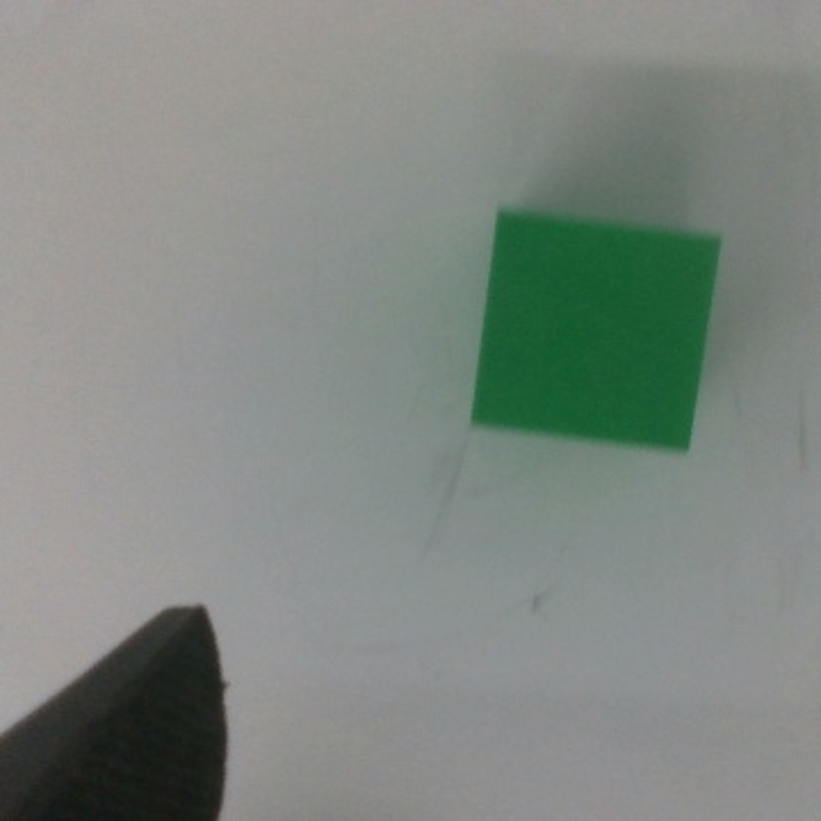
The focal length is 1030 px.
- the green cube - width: 1.9 inches
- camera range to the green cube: 9.0 inches
